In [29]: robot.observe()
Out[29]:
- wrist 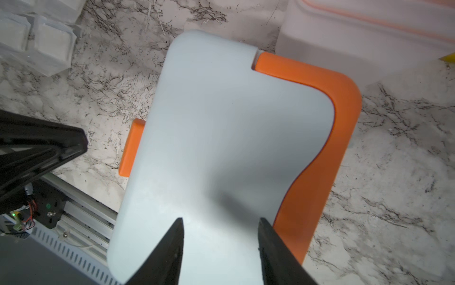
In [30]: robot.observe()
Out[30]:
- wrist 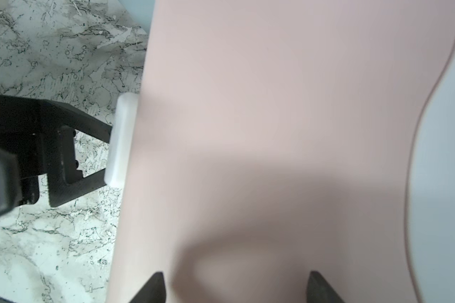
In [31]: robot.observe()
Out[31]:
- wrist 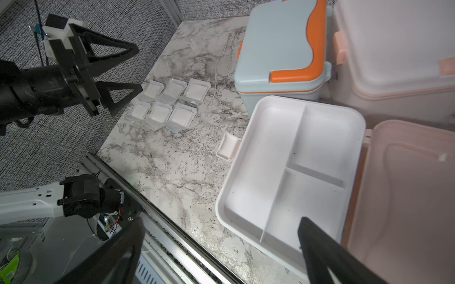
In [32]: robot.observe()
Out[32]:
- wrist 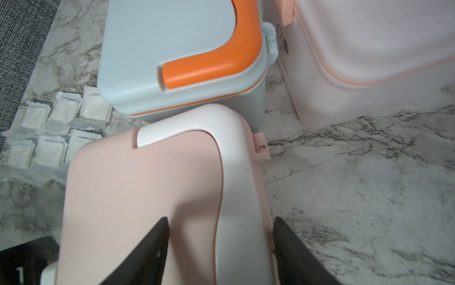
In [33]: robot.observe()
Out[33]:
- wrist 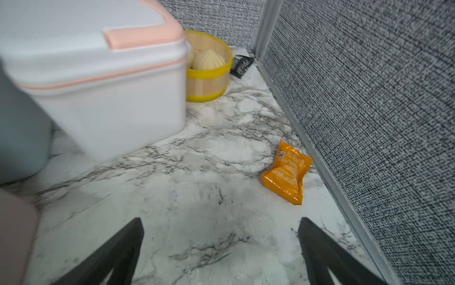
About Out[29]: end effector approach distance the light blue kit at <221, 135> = 1.8 inches
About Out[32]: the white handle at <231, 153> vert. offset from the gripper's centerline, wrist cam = up: 1.6 inches
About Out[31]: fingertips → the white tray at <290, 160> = 7.8 inches
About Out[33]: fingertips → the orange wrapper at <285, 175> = 7.3 inches
